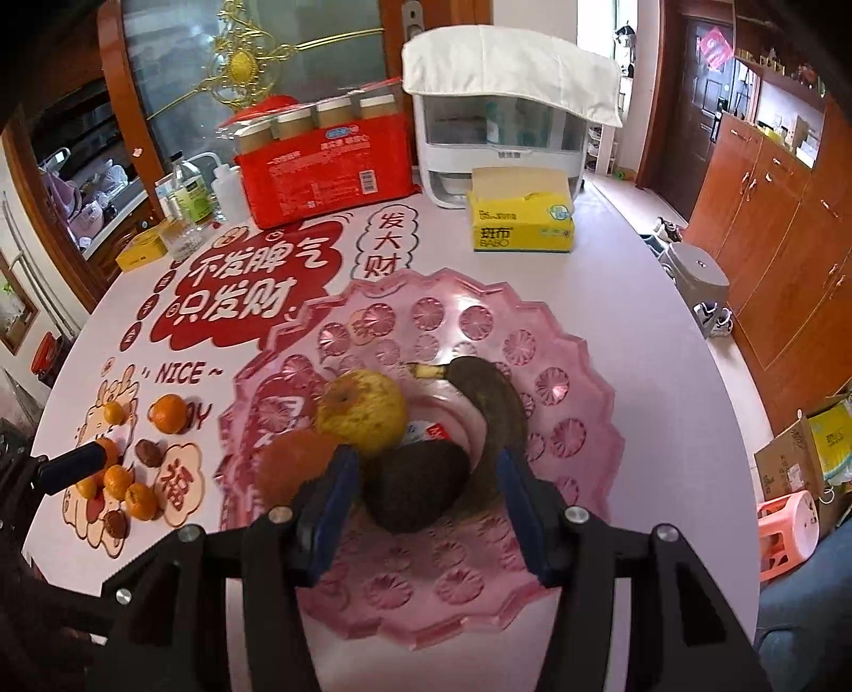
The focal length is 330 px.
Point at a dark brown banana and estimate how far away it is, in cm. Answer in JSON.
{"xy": [477, 378], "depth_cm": 24.2}
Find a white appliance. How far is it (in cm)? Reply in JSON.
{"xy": [498, 95], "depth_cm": 28.2}
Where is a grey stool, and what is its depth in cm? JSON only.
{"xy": [696, 274], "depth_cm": 83.2}
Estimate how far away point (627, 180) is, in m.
2.239
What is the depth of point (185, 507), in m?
0.224
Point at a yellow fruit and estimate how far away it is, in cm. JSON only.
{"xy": [362, 407], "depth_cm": 20.9}
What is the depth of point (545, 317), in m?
0.239
